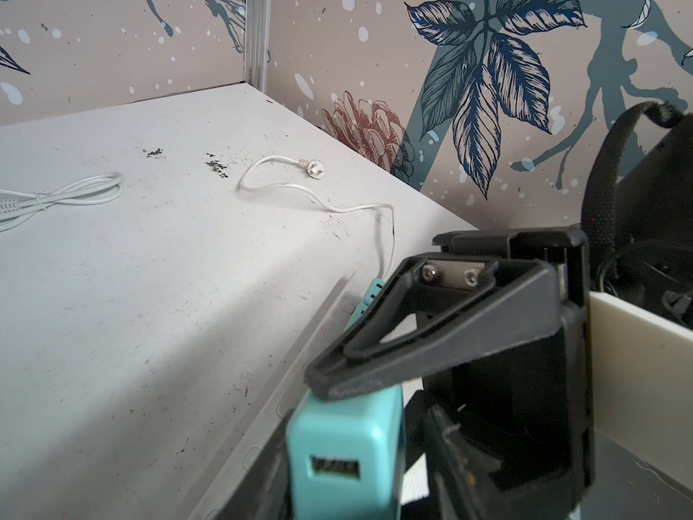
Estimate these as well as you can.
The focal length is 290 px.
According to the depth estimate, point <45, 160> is 41.3 cm from the camera.
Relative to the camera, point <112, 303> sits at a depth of 31.8 cm.
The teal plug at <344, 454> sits 6.9 cm from the camera.
